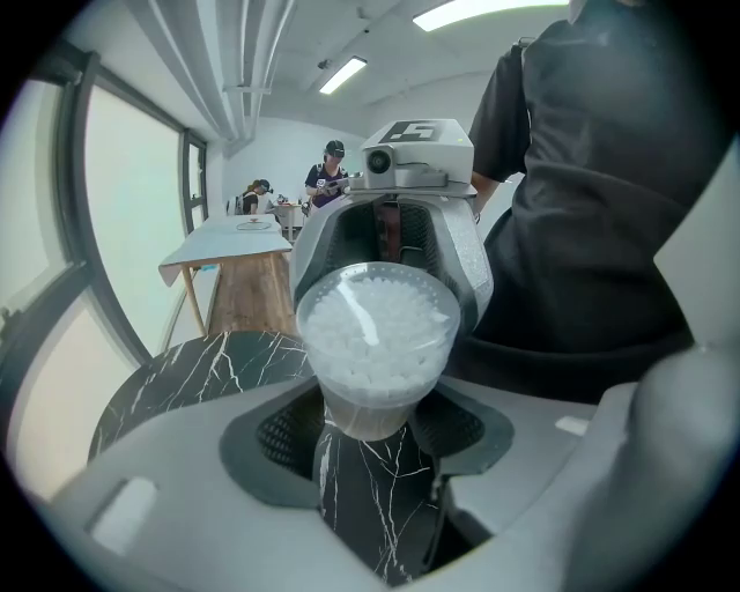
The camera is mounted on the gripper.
For point <267, 156> versus point <268, 273>, the deeper object is point <267, 156>.
The nearer to the camera, of point <442, 304> and point <235, 378>, is point <442, 304>.
Of point <296, 165> and point <306, 325>, nearest the camera position is point <306, 325>.
From the viewpoint of this photo, point <330, 290> is 70 millimeters away.
The real-world distance between point <330, 290> and point <268, 273> is approximately 2454 millimeters.
